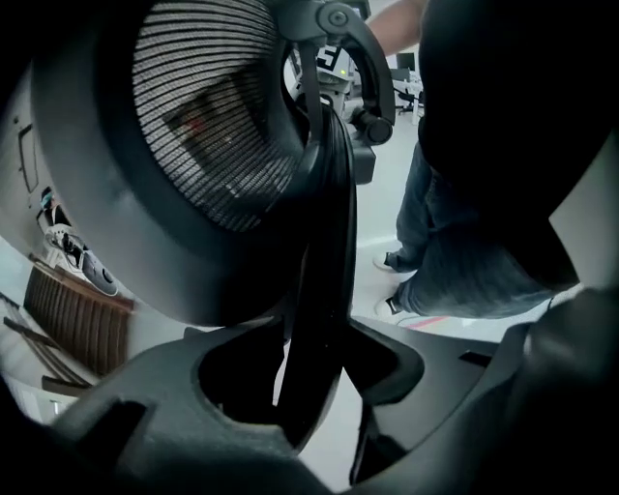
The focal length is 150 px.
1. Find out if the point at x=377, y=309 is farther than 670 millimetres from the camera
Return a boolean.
True
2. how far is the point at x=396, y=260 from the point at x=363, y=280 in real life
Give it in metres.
0.276 metres.
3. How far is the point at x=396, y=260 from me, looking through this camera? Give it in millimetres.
869 millimetres.
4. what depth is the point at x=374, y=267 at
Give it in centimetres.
103.2 centimetres.
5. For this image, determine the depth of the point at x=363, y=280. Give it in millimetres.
1012 millimetres.
